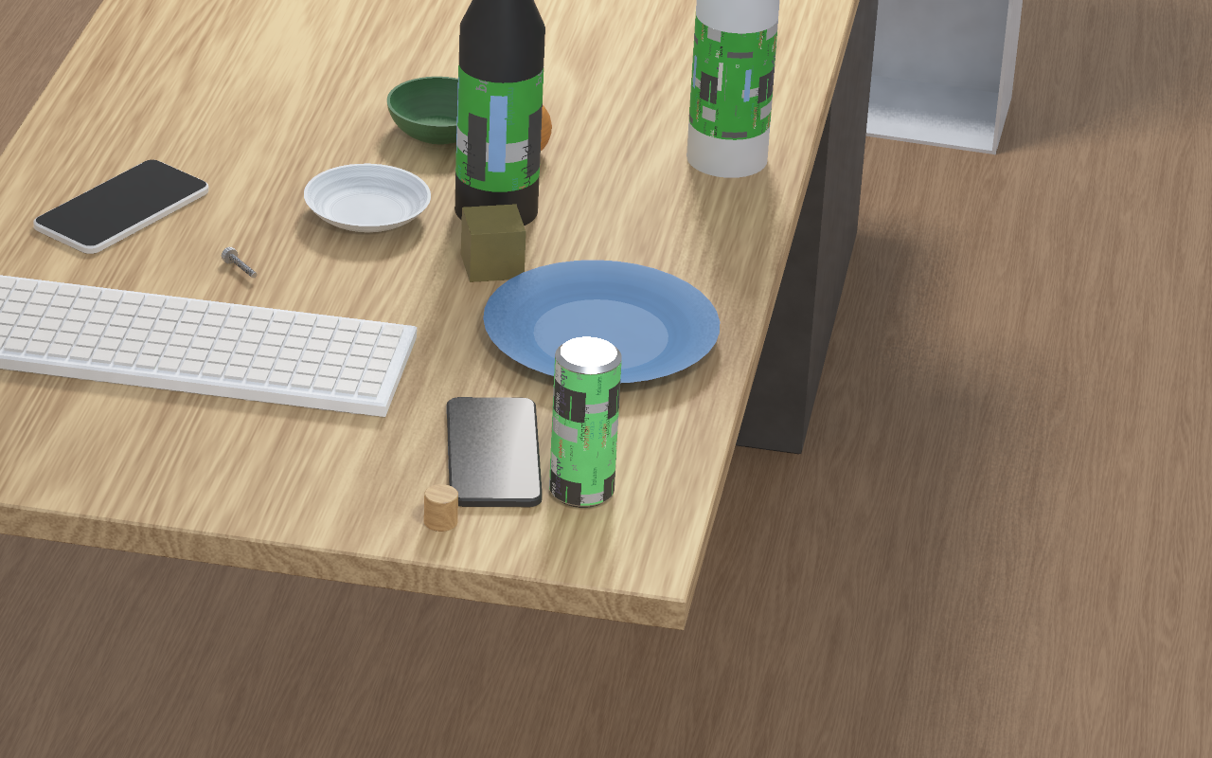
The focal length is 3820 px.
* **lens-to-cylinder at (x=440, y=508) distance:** 9.9 ft
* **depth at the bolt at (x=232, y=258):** 11.1 ft
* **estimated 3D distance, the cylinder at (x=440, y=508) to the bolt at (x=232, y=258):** 1.5 ft
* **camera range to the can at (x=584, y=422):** 9.9 ft
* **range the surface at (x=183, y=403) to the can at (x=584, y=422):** 1.2 ft
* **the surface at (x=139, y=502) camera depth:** 10.0 ft
